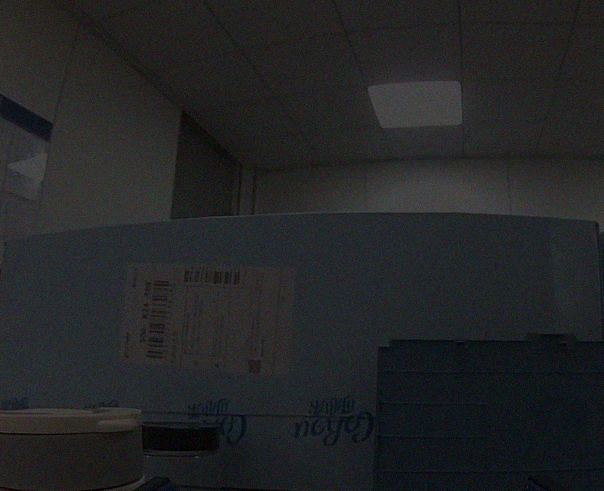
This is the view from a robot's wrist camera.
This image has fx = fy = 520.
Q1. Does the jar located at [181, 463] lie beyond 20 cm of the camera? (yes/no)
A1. Yes.

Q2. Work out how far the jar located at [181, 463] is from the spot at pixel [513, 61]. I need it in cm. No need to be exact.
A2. 299 cm.

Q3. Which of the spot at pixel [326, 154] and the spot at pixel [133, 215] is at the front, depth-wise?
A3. The spot at pixel [133, 215].

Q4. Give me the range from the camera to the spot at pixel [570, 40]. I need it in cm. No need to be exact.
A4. 240 cm.

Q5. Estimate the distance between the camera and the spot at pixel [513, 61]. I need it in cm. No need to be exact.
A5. 270 cm.

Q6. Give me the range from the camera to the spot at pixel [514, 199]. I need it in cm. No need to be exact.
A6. 381 cm.

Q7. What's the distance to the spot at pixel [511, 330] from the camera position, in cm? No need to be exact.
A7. 32 cm.

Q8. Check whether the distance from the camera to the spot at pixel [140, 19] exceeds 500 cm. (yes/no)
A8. No.

